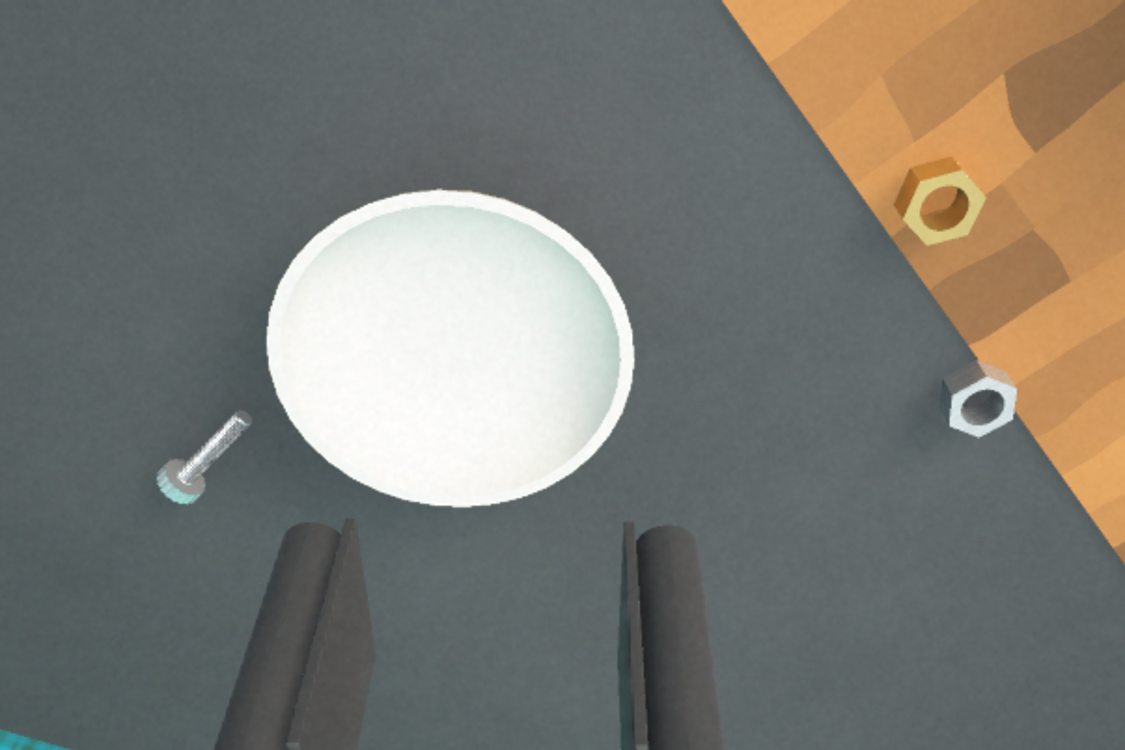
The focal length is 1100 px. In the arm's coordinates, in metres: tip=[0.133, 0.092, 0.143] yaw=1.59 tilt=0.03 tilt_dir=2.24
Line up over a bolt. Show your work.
Bolt: at (191, 471)
Where the gripper would land: (513, 216)
Offset right in the picture ≈ -0.086 m
Offset up in the picture ≈ -0.077 m
Picture right, in the arm's axes = (cos(yaw), sin(yaw)) = (cos(1.59), sin(1.59)) = (-0.019, 1.000)
Picture up, in the arm's axes = (-sin(yaw), cos(yaw)) = (-1.000, -0.019)
Move = offset right × picture right + offset up × picture up = -0.086 × (-0.019, 1.000) + (-0.077) × (-1.000, -0.019) = (0.079, -0.085) m
Goal = tip + move = (0.133, 0.092) + (0.079, -0.085) = (0.212, 0.007) m
Distance to move = √(0.079² + (-0.085)²) = 0.116 m
Lined up before moving (within 0.02 m)? 0.116 ≥ 0.02, so no
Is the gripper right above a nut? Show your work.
Nut: at (948, 219)
Where the gripper would land: (513, 216)
Offset right in the picture ≈ 0.099 m
Offset up in the picture ≈ -0.008 m
Picture right, in the arm's axes = (cos(yaw), sin(yaw)) = (cos(1.59), sin(1.59)) = (-0.019, 1.000)
Picture up, in the arm's axes = (-sin(yaw), cos(yaw)) = (-1.000, -0.019)
Move = offset right × picture right + offset up × picture up = 0.099 × (-0.019, 1.000) + (-0.008) × (-1.000, -0.019) = (0.006, 0.099) m
Goal = tip + move = (0.133, 0.092) + (0.006, 0.099) = (0.139, 0.191) m
Distance to move = √(0.006² + 0.099²) = 0.099 m
Lined up (within 0.02 m)? 0.099 ≥ 0.02, so no
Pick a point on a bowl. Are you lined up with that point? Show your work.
Bowl: at (450, 347)
Where the gripper would land: (513, 216)
Offset right in the picture ≈ -0.017 m
Offset up in the picture ≈ -0.043 m
Picture right, in the arm's axes = (cos(yaw), sin(yaw)) = (cos(1.59), sin(1.59)) = (-0.019, 1.000)
Picture up, in the arm's axes = (-sin(yaw), cos(yaw)) = (-1.000, -0.019)
Move = offset right × picture right + offset up × picture up = -0.017 × (-0.019, 1.000) + (-0.043) × (-1.000, -0.019) = (0.043, -0.016) m
Goal = tip + move = (0.133, 0.092) + (0.043, -0.016) = (0.176, 0.076) m
Distance to move = √(0.043² + (-0.016)²) = 0.046 m
Lined up (within 0.02 m)? 0.046 ≥ 0.02, so no
